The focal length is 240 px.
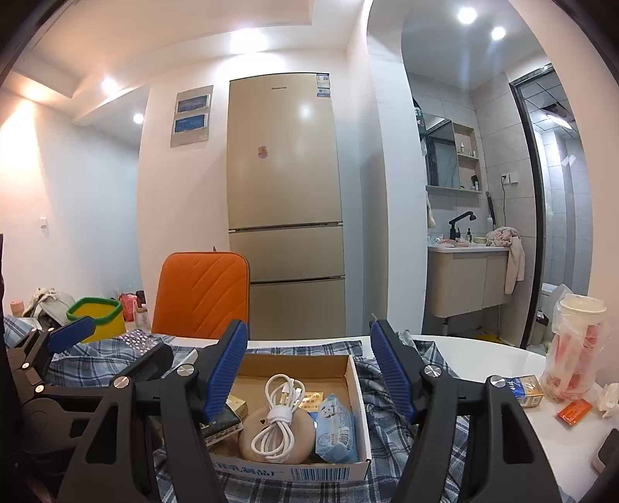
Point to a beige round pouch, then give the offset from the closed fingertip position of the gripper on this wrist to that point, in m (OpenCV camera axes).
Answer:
(271, 441), offset (-0.036, 0.131, 0.043)

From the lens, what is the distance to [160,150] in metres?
1.41

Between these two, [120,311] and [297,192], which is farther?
[297,192]

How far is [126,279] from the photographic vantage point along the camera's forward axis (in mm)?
2520

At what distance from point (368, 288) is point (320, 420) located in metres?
1.38

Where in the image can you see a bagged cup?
(577, 348)

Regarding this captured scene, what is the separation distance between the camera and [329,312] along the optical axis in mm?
1106

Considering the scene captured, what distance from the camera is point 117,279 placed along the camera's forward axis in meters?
2.36

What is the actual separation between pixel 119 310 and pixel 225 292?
25.0 cm

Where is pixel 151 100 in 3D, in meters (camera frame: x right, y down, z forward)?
(-1.340, -1.366, 1.329)

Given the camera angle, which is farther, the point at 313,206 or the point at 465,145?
the point at 465,145

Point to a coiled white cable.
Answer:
(277,422)

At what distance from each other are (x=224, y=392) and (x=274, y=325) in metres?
1.06

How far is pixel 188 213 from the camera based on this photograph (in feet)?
4.89

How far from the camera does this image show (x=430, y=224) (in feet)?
3.89

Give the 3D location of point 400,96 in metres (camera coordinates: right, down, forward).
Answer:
(0.529, -0.944, 1.054)

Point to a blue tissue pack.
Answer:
(335, 430)

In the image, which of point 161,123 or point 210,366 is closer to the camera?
point 210,366

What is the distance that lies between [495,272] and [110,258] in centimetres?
389.3

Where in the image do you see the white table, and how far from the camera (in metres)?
(484, 356), 0.309 metres

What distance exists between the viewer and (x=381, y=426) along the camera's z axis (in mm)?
216

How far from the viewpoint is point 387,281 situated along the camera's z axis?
1206mm
